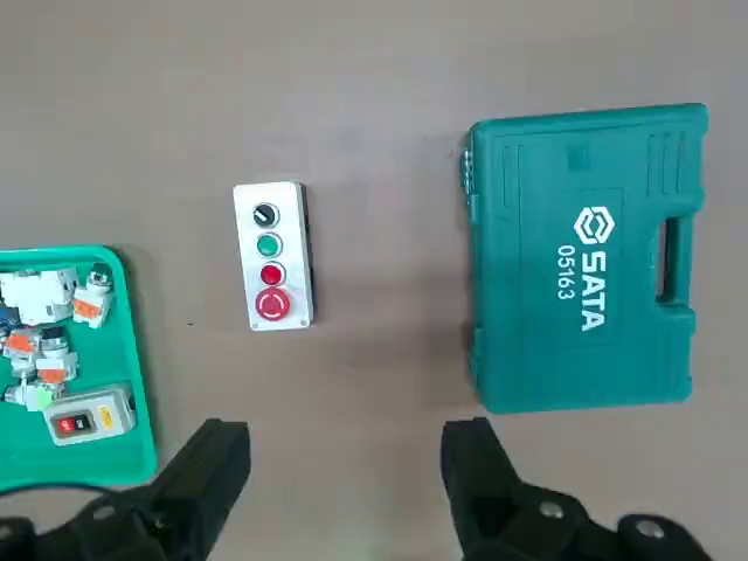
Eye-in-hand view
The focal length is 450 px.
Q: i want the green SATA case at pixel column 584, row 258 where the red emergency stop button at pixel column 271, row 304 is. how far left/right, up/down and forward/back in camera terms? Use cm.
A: 35.3cm to the left, 5.1cm down, 0.1cm back.
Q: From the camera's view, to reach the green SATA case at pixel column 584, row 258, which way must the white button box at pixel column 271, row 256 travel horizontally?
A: Right.
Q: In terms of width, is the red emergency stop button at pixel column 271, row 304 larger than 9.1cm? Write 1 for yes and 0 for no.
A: 0
